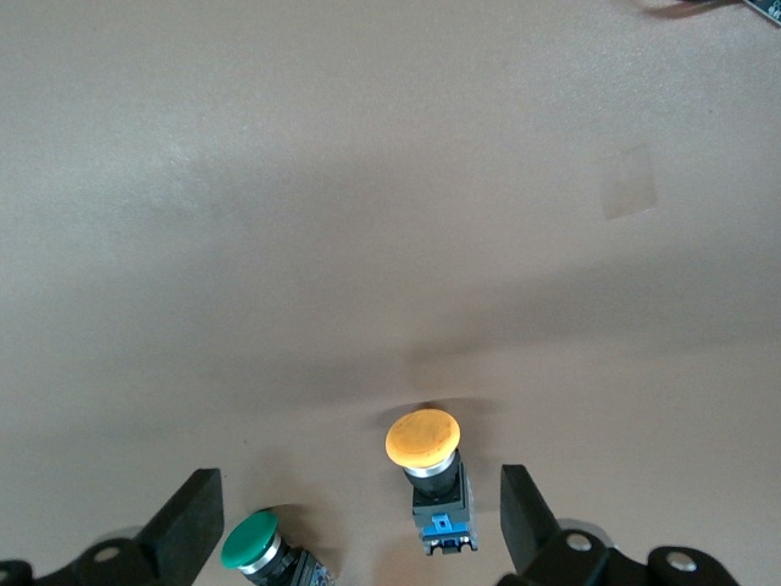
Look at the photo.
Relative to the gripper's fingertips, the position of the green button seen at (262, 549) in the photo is lower.
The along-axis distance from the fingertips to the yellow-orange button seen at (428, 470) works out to 70 millimetres.
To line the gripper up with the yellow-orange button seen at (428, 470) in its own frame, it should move 28 millimetres to the right and 30 millimetres down.
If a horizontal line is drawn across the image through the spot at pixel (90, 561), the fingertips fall above it.
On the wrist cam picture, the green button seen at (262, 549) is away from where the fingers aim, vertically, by 98 millimetres down.
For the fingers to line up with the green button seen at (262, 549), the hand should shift 68 millimetres to the left.
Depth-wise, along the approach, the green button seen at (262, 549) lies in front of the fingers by 108 millimetres.
